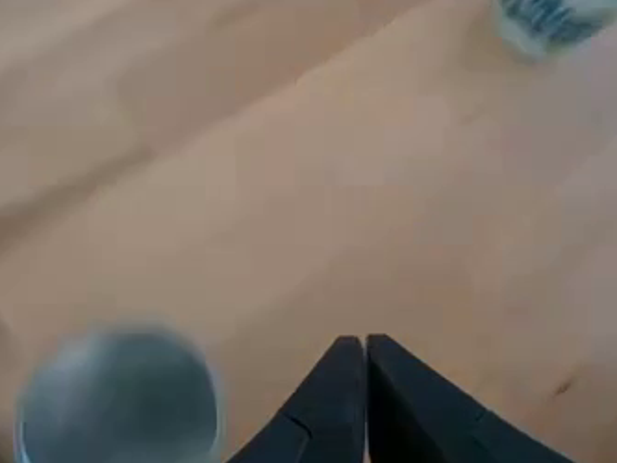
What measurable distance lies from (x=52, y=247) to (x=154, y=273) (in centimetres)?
5.1

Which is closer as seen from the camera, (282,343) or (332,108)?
(282,343)

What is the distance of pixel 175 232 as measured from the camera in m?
0.31

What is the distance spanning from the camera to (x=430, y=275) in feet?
1.14

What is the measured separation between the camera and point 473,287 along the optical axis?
0.35m

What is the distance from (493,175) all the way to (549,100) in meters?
0.07

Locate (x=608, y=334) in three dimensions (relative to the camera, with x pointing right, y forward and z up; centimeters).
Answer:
(18.7, 37.4, -6.5)

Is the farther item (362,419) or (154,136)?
(154,136)

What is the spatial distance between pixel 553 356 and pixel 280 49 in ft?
0.80

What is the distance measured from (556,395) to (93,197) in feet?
0.94

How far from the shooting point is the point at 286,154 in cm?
33.4

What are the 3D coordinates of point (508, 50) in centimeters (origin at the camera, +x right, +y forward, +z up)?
(12.8, 39.0, 11.5)

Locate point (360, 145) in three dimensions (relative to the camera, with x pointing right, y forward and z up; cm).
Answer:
(3.0, 34.8, 4.9)

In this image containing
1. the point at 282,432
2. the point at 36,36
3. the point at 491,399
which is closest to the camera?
the point at 282,432

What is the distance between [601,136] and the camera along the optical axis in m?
0.40

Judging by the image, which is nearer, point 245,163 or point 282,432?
point 282,432

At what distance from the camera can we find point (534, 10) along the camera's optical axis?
1.182 feet

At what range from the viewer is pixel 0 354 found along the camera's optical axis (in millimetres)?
276

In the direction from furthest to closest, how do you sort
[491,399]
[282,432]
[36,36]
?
[491,399] > [36,36] > [282,432]

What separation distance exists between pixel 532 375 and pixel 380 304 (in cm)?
10.4

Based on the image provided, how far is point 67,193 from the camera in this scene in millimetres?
298

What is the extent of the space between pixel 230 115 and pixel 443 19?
153 mm

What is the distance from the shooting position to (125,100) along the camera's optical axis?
31.4cm
